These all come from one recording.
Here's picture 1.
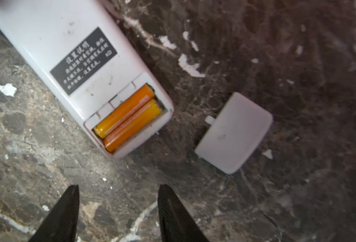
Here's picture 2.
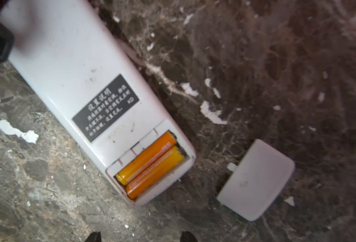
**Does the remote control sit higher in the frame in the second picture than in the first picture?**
No

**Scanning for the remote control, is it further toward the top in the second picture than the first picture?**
No

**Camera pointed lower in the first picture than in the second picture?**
Yes

